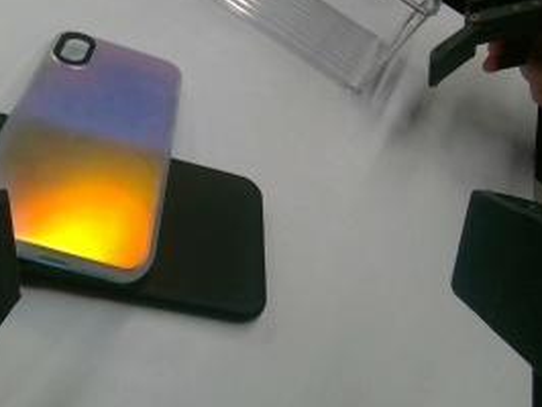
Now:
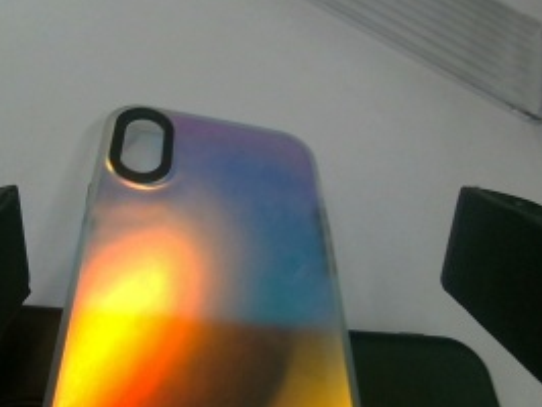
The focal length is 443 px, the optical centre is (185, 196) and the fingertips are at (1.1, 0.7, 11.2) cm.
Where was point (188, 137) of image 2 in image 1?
[104, 51]
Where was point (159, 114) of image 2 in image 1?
[89, 37]
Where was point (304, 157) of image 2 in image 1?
[175, 73]
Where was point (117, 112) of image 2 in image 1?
[62, 33]
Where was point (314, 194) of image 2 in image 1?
[175, 90]
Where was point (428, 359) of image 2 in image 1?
[226, 185]
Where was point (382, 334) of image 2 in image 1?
[199, 165]
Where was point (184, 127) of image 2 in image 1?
[102, 46]
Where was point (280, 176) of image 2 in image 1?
[156, 78]
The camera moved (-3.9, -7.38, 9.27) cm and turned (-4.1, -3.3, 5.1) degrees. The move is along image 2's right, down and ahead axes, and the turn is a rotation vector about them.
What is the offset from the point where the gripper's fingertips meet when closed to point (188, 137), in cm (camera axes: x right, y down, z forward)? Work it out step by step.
Same point in image 1: (104, 51)
Lens distortion: small
With the camera's turn undone = (104, 51) rotated by (4.1, 3.3, -5.1) degrees = (114, 24)
Shift in y = 24 − 137 = -113 px
Pixels from centre = 24 − 196 = -172 px
Depth = (focal length × move down − pixels from centre × move ahead) / shift = (443 × (-7.38) − (-172) × 9.27) / (-113) = (-3269.34 − (-1594.44)) / (-113) = -1674.9 / (-113) = 14.8 cm
Right of the camera = (x − centre x) × depth / focal length = (188 − 185) × 14.8 / 443 = 0.1 cm
Down from the camera = (y − centre y) × depth / focal length = (137 − 196) × 14.8 / 443 = -2.0 cm
Offset = (right, down, depth) − fingertips = (0.1, -2.0, 14.8) − (1.1, 0.7, 11.2) = (-1.0, -2.7, 3.6) cm
Between the fingers? no
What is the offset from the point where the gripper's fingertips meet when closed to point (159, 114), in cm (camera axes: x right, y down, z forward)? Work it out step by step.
Same point in image 1: (89, 37)
Lens distortion: small
With the camera's turn undone = (89, 37) rotated by (4.1, 3.3, -5.1) degrees = (98, 11)
Shift in y = 11 − 114 = -103 px
Pixels from centre = 11 − 196 = -185 px
Depth = (focal length × move down − pixels from centre × move ahead) / shift = (443 × (-7.38) − (-185) × 9.27) / (-103) = (-3269.34 − (-1714.95)) / (-103) = -1554.39 / (-103) = 15.1 cm
Right of the camera = (x − centre x) × depth / focal length = (159 − 185) × 15.1 / 443 = -0.9 cm
Down from the camera = (y − centre y) × depth / focal length = (114 − 196) × 15.1 / 443 = -2.8 cm
Offset = (right, down, depth) − fingertips = (-0.9, -2.8, 15.1) − (1.1, 0.7, 11.2) = (-2.0, -3.5, 3.9) cm
Between the fingers? no
